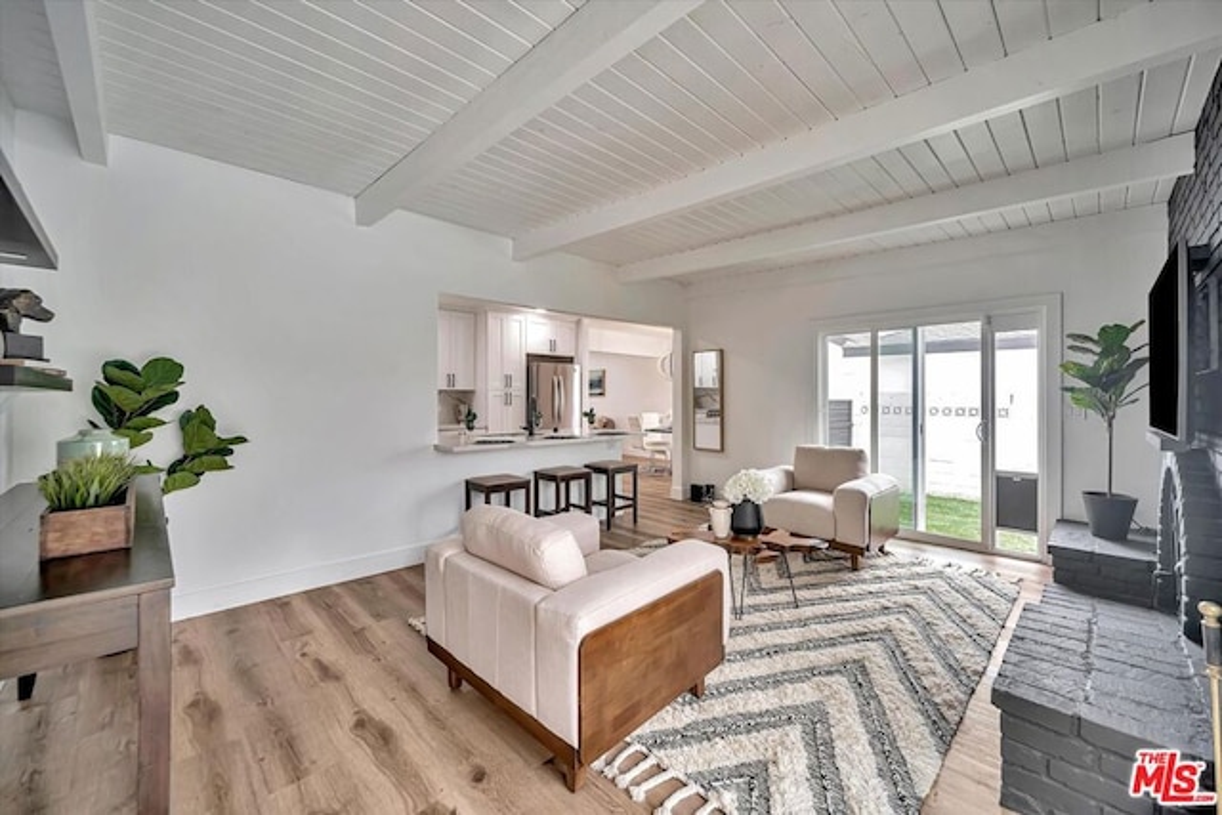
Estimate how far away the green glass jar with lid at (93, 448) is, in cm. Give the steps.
Edge pixels: (55, 451), (129, 441)
Physical size ≈ 27.2 cm
Size in pixels = √((129 − 55)² + (451 − 441)²) = 75 px
Focal length ≈ 500 px
Distance from the camera = focal length × physical size ÷ size in pixels = 500 × 27.2 ÷ 75 = 181.3 cm
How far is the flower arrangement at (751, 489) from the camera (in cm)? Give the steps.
Edge pixels: (723, 488), (773, 488)
Physical size ≈ 30.3 cm
Size in pixels = 773 − 723 = 50 px
Distance from the camera = focal length × physical size ÷ size in pixels = 500 × 30.3 ÷ 50 = 303.0 cm
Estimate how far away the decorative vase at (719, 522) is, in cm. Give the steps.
Edge pixels: (720, 500), (720, 539)
Physical size ≈ 23.0 cm
Size in pixels = 539 − 500 = 39 px
Distance from the camera = focal length × physical size ÷ size in pixels = 500 × 23.0 ÷ 39 = 294.9 cm
